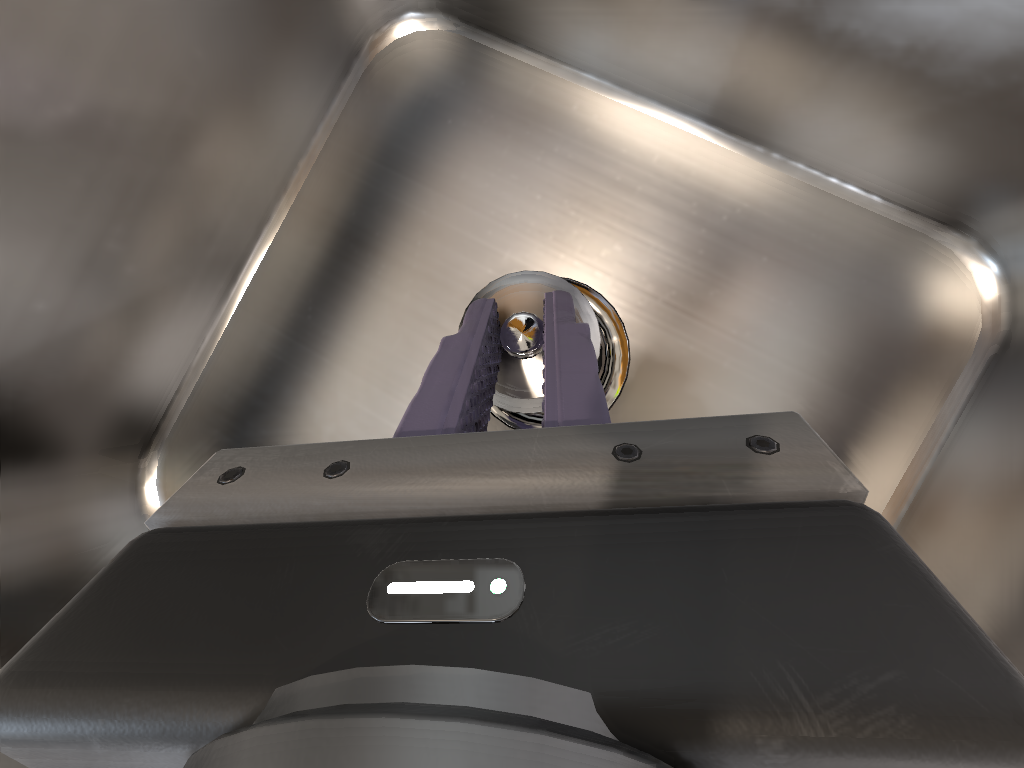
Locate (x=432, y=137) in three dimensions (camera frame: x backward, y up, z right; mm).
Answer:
(-254, 149, -48)

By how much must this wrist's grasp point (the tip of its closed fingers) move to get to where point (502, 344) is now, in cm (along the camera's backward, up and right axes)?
(0.5, -1.1, -0.9)

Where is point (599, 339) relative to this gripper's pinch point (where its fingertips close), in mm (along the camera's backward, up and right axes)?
(-8, -7, 35)

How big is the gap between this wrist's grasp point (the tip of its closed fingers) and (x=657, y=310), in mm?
90

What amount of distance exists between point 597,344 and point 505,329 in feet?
0.15

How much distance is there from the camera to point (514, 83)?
249 mm

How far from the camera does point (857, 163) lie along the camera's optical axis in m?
0.21

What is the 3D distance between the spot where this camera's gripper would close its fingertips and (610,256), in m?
0.09

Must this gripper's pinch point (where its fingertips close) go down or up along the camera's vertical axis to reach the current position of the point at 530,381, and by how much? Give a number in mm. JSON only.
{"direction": "down", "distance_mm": 26}

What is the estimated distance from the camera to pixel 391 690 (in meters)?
0.04

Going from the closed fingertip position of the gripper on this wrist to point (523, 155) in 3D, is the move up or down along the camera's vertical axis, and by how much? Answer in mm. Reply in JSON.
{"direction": "up", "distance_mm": 106}

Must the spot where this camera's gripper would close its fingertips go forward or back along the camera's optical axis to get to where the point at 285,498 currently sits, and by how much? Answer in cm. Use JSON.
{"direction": "back", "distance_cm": 11.4}

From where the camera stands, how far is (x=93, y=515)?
0.24 meters

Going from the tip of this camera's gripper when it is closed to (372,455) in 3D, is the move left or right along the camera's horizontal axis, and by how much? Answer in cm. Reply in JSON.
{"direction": "left", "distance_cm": 3.0}

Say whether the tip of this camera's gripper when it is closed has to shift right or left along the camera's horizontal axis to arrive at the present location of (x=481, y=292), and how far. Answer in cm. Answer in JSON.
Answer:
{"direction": "left", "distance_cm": 1.9}

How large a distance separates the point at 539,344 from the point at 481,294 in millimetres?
45

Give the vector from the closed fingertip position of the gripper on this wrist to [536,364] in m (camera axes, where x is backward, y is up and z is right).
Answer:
(-0.008, -0.019, 0.006)

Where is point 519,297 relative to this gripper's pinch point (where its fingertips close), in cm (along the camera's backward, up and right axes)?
(-1.2, 1.3, -0.1)

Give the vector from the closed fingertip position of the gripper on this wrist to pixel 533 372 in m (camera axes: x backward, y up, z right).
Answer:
(-0.009, -0.022, 0.005)

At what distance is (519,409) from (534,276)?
0.06 m
